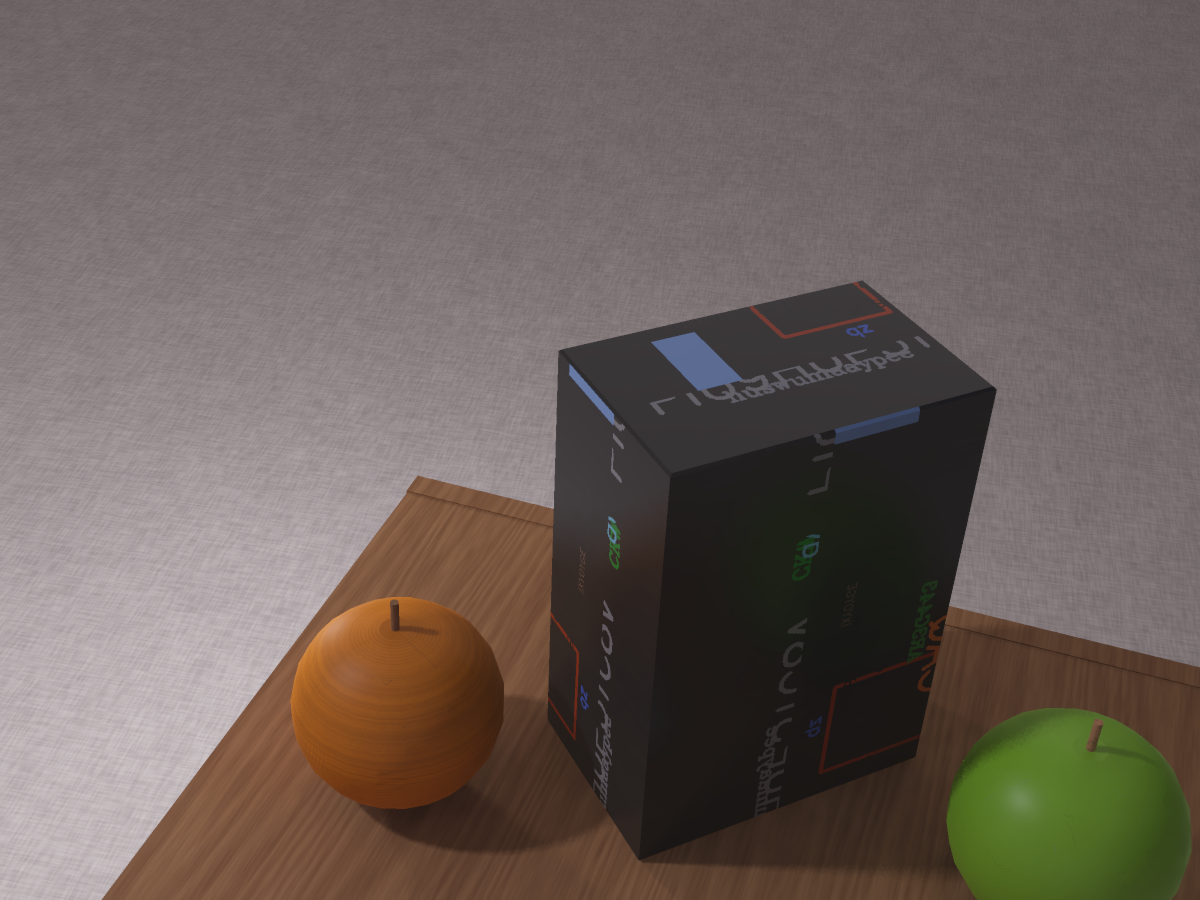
Query: Looking at this photo, what's the depth of the box at <754, 554>?
Result: approximately 42.1 cm
Query: Looking at this photo, what's the depth of the spot at pixel <518, 671>?
Result: approximately 53.8 cm
Query: Looking at this photo, what's the depth of the spot at pixel <1057, 761>?
Result: approximately 43.2 cm
Query: Looking at this photo, what's the depth of the spot at pixel <554, 418>?
Result: approximately 156.1 cm
